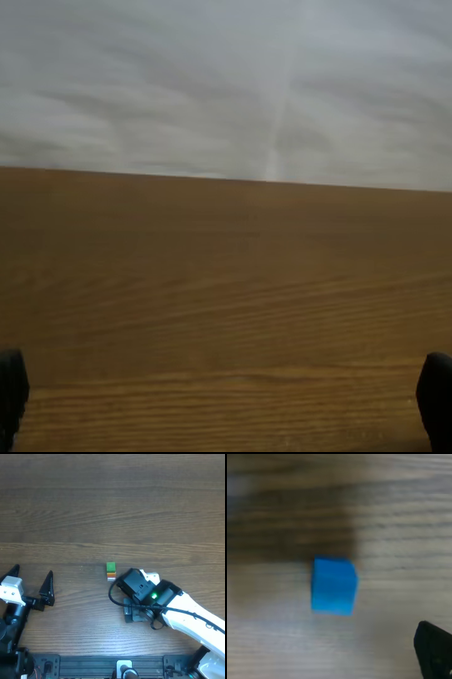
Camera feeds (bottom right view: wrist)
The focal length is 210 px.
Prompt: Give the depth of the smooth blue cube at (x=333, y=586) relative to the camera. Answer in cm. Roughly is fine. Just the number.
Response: 13

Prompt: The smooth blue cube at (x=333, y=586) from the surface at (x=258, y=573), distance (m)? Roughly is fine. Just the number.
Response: 0.06

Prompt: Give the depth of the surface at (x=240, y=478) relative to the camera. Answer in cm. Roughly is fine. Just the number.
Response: 12

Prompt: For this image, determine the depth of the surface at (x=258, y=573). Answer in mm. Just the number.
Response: 143

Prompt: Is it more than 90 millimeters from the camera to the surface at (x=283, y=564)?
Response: Yes.

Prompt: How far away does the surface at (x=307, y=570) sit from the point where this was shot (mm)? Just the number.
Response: 148

